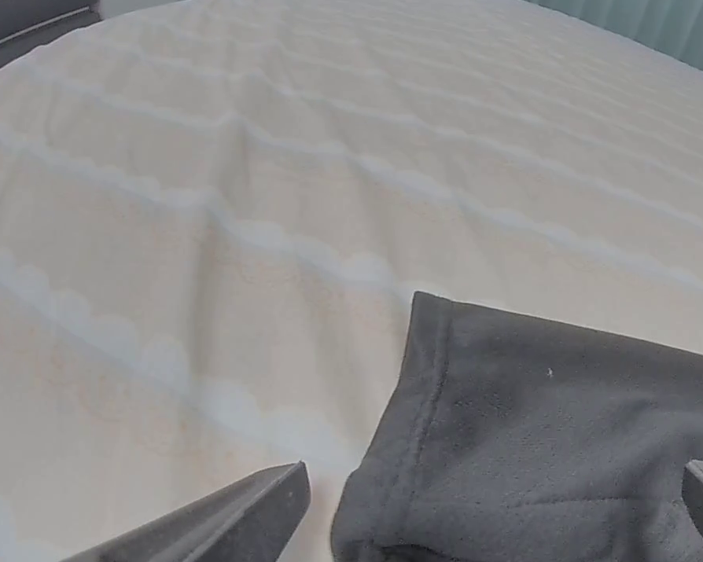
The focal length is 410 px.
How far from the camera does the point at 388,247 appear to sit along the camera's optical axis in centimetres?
19.2

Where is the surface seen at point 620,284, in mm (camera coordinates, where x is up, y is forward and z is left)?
(-2, 179, -137)

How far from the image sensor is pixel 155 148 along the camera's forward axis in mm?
240

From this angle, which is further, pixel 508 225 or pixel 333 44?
pixel 333 44

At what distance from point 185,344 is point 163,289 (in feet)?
0.097

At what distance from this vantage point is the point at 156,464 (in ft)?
0.404

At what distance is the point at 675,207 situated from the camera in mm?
234

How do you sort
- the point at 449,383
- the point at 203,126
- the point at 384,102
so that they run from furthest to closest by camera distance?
the point at 384,102 → the point at 203,126 → the point at 449,383

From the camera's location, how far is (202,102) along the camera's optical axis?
28.3 cm

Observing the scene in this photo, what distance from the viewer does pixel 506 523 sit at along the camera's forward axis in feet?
0.297

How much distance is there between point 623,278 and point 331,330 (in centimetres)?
15.1

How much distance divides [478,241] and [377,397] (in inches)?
3.89

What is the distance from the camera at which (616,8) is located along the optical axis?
101.7 centimetres

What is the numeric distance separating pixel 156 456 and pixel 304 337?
65 mm

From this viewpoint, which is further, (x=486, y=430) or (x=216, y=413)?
(x=216, y=413)

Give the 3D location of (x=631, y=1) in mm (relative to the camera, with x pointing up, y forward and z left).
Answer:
(972, 972, -864)

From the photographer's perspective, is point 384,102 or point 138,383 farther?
point 384,102

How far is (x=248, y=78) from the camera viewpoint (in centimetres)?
31.6

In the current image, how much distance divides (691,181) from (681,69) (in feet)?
2.534

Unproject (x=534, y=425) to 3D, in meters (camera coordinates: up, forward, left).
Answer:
(-0.046, 0.113, -0.054)

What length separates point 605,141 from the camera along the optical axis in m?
0.297

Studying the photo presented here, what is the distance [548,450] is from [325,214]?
14.7 centimetres

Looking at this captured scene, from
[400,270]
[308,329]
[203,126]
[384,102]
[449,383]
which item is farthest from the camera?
[384,102]
